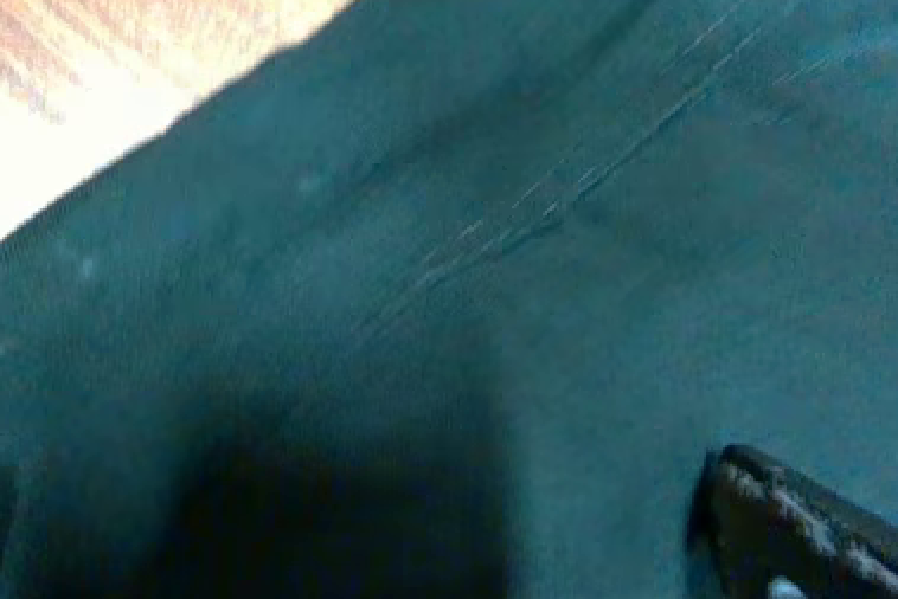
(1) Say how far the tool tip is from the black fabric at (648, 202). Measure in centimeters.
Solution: 8.6 cm
